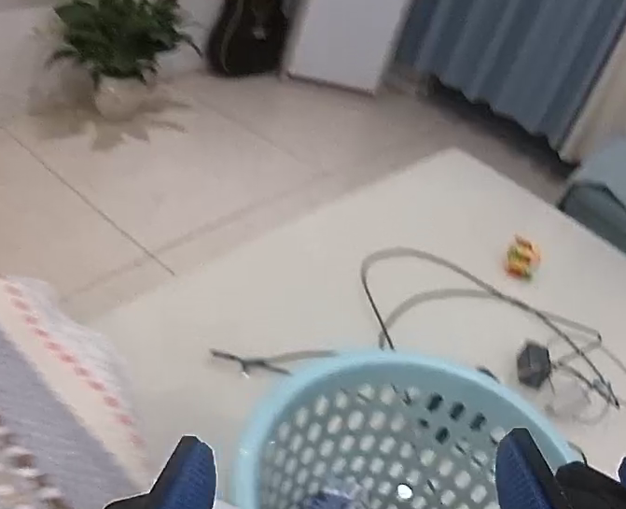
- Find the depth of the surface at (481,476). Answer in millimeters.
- 446 mm
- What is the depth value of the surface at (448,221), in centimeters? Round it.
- 114 cm
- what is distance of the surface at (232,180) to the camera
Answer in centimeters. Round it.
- 180 cm
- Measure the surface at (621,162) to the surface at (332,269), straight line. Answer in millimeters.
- 1238 mm
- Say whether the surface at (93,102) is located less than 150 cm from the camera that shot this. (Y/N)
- N
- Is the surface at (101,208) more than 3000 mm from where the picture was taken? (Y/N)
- N
